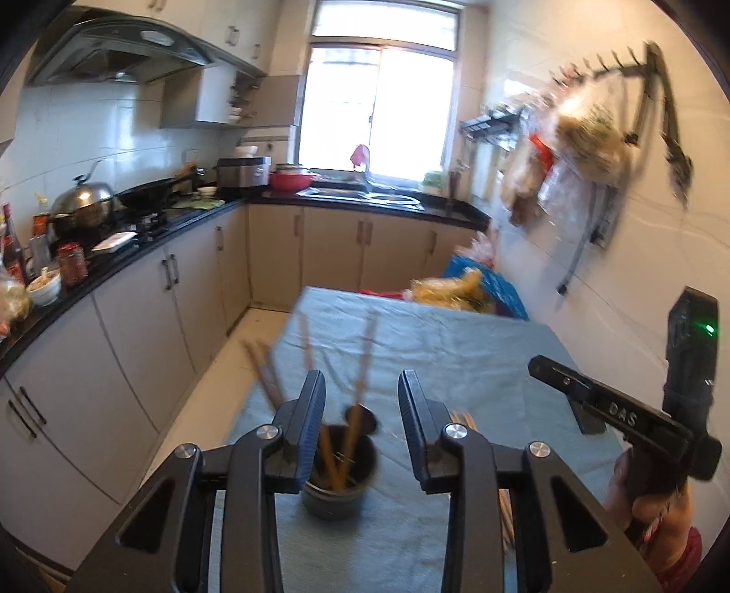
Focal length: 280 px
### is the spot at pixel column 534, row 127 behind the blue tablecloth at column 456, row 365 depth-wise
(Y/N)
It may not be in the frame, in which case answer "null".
Y.

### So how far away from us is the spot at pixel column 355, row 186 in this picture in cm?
191.5 centimeters.

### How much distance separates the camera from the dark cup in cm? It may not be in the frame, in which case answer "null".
24.7 centimeters.

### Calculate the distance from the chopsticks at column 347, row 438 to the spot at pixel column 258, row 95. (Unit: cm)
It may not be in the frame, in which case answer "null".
229.6 centimeters.

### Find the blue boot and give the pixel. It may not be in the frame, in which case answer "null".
null

